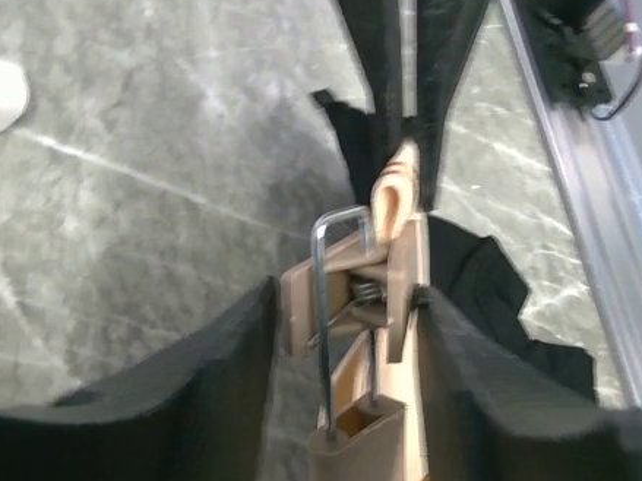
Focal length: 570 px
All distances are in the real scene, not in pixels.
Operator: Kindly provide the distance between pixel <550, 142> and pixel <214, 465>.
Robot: about 40.6 centimetres
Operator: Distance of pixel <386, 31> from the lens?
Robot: about 13.0 centimetres
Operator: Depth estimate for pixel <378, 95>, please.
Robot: about 13.9 centimetres
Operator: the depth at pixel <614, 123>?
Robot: about 46.2 centimetres
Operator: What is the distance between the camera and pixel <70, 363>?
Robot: about 26.4 centimetres
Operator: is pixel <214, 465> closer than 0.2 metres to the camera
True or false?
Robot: true
